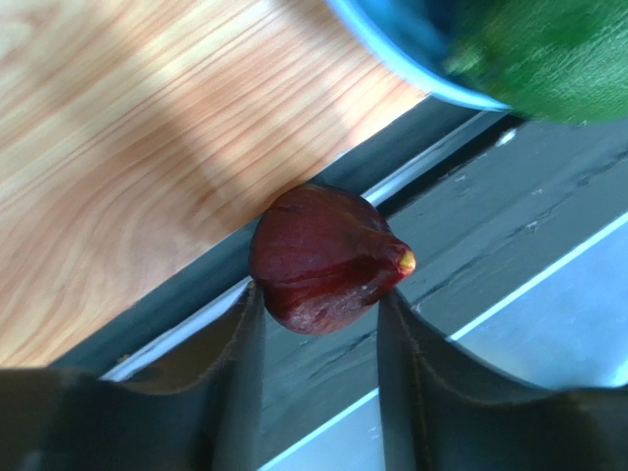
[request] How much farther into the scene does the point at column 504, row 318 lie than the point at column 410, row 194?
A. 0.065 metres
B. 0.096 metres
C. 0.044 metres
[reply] B
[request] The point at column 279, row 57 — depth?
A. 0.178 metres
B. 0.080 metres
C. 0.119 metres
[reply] C
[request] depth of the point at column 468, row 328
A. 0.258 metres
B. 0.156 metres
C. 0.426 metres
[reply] A
